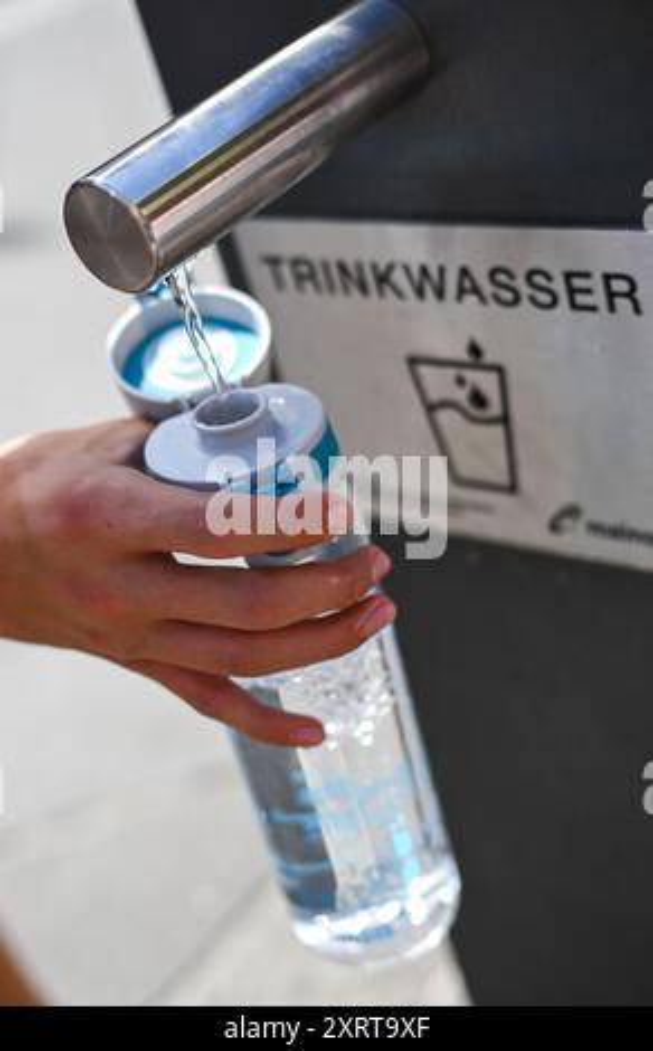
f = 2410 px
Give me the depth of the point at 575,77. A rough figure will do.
~78cm
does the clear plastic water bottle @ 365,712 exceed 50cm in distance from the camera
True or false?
true
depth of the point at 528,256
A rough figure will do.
~82cm
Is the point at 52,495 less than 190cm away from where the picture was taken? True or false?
true
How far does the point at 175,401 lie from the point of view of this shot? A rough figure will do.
~83cm
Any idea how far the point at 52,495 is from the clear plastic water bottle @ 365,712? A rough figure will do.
~20cm
